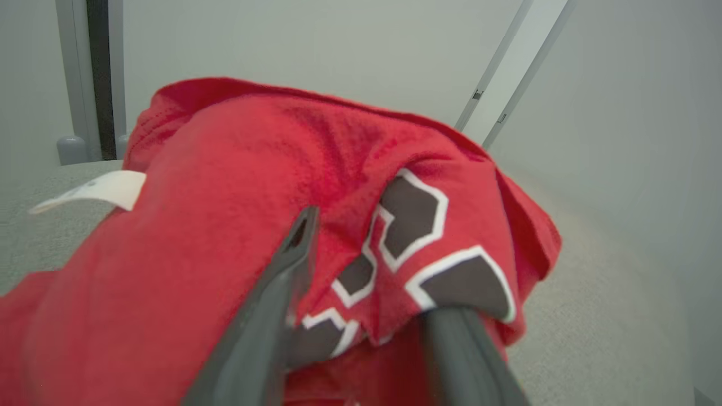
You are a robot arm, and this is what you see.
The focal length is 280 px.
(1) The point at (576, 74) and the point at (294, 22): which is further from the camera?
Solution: the point at (576, 74)
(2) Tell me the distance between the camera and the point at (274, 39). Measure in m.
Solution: 0.531 meters
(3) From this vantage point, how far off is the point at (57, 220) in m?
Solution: 0.197 meters
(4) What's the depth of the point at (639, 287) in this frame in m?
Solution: 0.401 meters
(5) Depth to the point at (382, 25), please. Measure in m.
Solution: 0.649 meters
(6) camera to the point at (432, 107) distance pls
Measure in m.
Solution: 0.960 meters
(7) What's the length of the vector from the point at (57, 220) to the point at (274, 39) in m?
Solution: 0.475 meters
